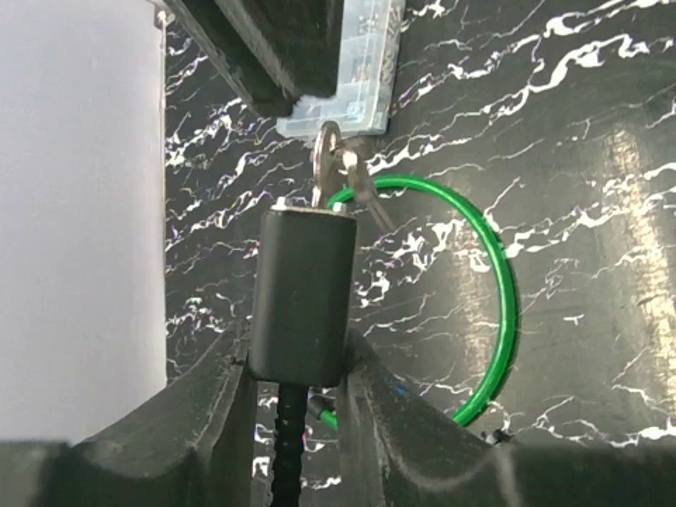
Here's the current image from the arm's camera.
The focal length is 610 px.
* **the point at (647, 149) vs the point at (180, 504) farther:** The point at (647, 149).
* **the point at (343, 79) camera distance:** 0.679 m.
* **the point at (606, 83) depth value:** 0.520 m.
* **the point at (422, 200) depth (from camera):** 0.618 m.
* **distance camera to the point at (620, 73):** 0.515 m.
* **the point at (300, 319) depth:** 0.106 m.
